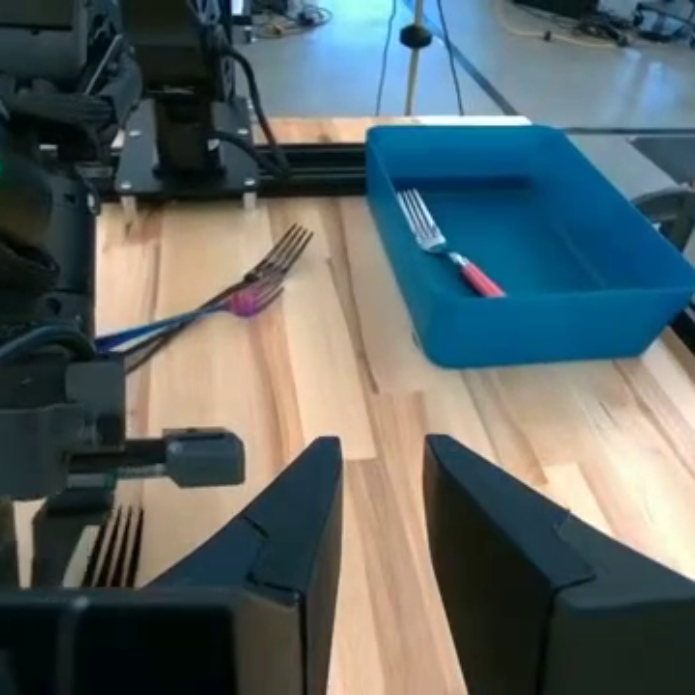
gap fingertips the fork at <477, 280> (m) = 0.40
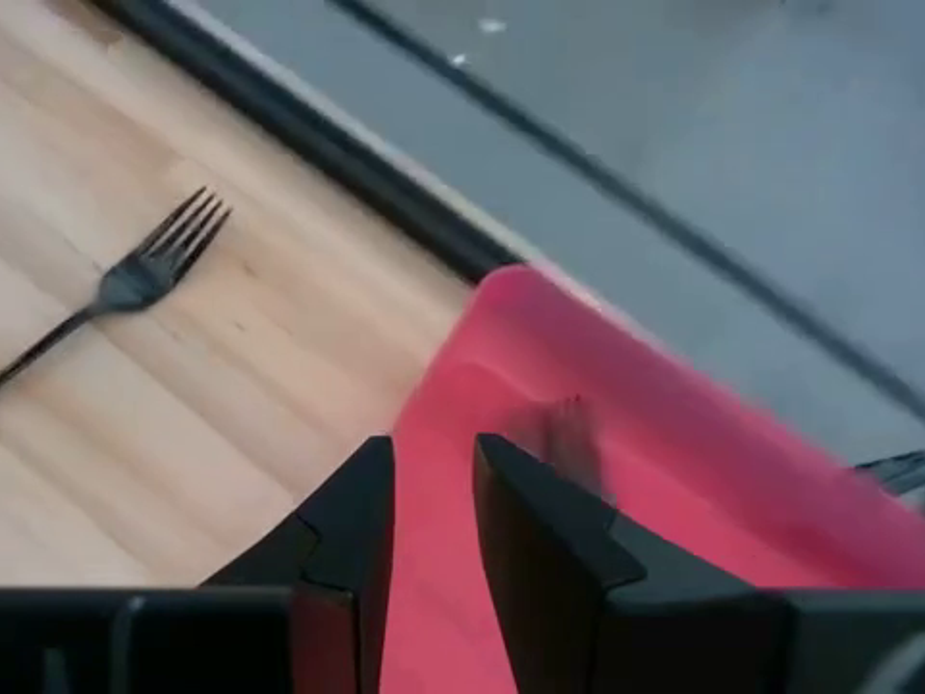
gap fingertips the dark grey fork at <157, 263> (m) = 0.21
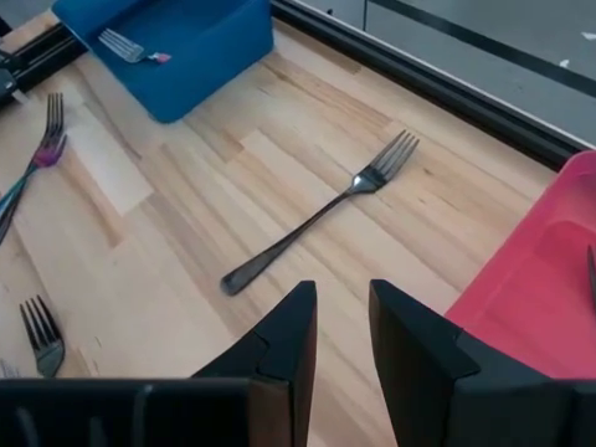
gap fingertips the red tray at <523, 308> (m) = 0.22
